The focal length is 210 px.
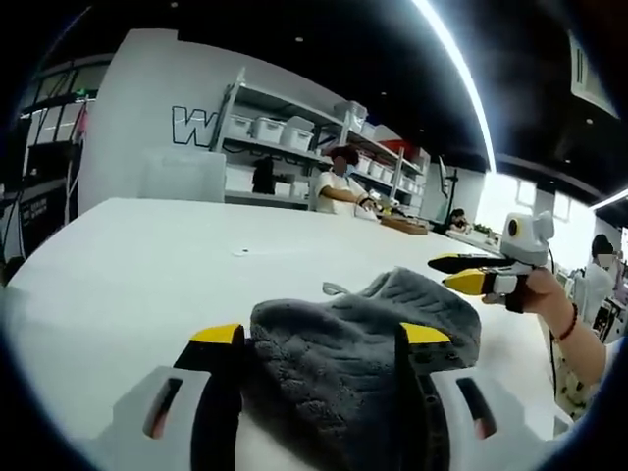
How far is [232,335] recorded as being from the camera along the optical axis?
0.094 metres

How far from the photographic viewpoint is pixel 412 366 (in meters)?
0.065

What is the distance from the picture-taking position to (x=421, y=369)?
62 millimetres

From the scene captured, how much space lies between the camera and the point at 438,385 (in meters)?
0.050

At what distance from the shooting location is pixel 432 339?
83mm

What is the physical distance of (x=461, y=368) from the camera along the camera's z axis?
2.20 inches

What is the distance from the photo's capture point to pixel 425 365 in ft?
0.208

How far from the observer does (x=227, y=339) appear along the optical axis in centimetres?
8.8
